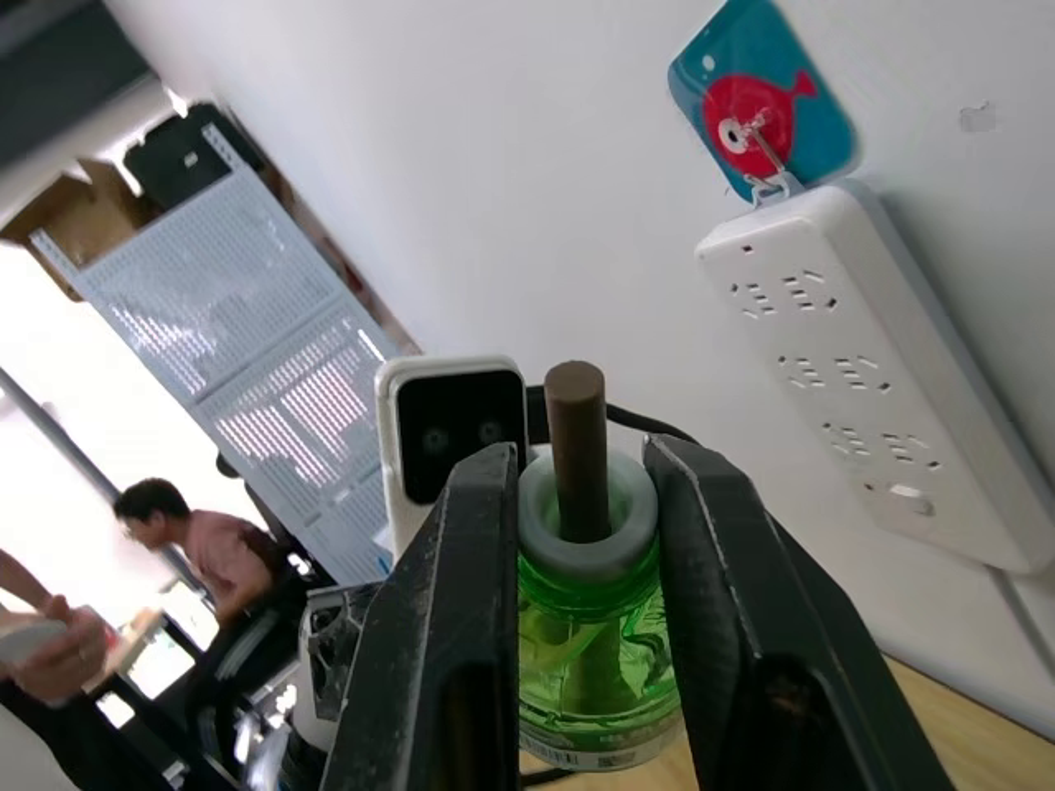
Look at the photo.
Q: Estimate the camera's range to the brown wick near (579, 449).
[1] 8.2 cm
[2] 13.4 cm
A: 1
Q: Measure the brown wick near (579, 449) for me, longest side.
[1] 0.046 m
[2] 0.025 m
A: 2
